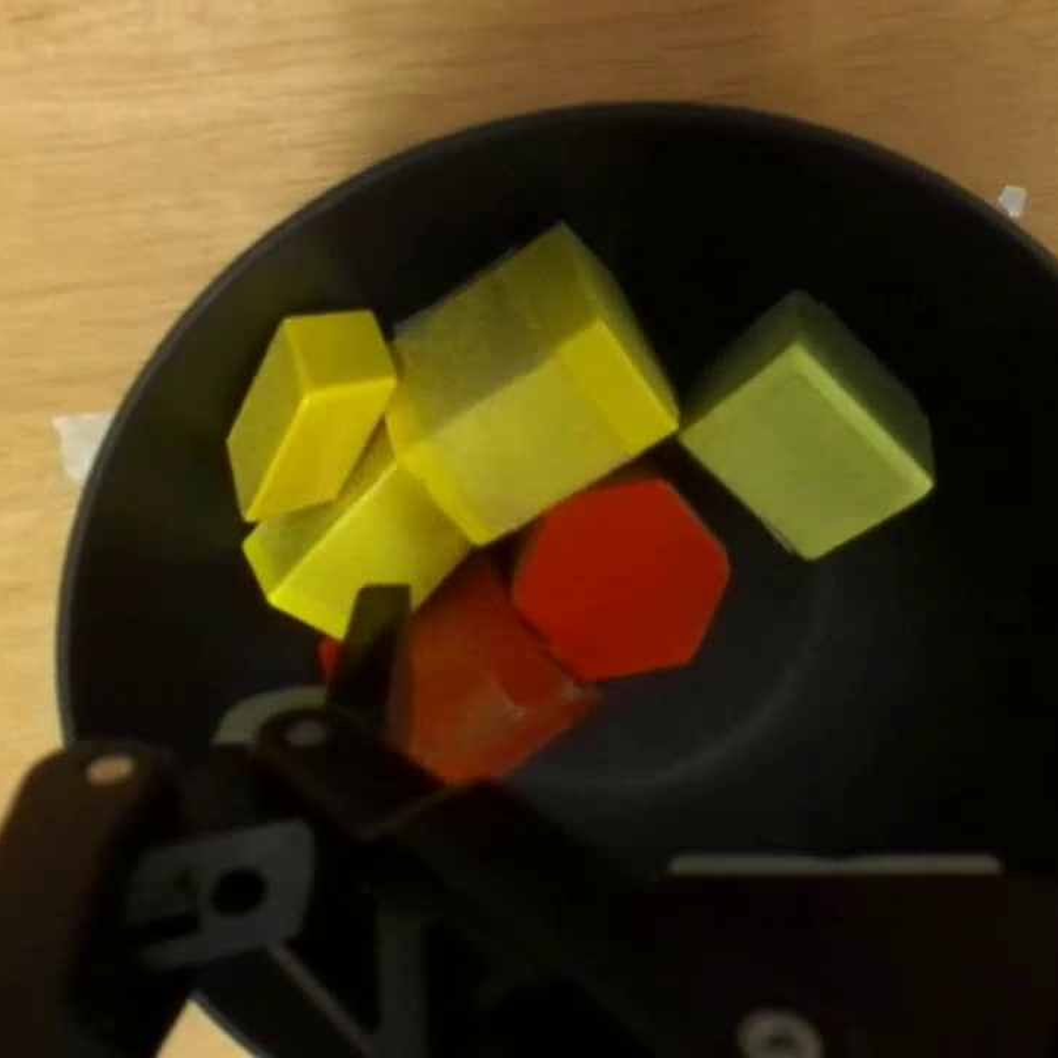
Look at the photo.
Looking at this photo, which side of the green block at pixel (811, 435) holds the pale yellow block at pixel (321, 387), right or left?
left

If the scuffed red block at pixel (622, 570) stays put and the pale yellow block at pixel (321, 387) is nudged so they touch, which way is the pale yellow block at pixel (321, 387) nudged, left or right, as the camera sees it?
right

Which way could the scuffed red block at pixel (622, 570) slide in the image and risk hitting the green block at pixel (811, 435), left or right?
right

